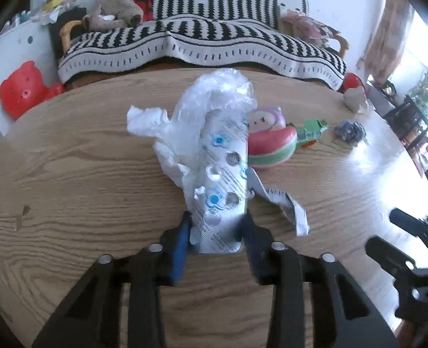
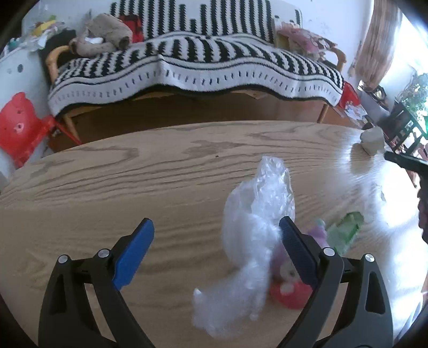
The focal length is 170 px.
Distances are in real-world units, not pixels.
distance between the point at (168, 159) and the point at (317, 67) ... 92.8 cm
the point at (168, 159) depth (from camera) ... 19.7 cm
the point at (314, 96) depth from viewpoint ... 69.4 cm
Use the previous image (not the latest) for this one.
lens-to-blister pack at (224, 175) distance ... 11.5 cm
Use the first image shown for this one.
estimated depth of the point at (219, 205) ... 11.1 cm
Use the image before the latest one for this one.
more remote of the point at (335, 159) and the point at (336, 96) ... the point at (336, 96)
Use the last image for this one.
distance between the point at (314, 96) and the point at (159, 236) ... 94.0 cm
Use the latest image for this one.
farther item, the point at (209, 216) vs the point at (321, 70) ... the point at (321, 70)
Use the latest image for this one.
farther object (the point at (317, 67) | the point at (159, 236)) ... the point at (317, 67)
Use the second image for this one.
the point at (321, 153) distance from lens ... 23.0 cm
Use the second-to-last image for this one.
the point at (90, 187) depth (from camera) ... 13.5 cm
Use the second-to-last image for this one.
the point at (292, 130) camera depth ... 14.0 cm
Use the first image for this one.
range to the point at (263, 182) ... 15.7 cm
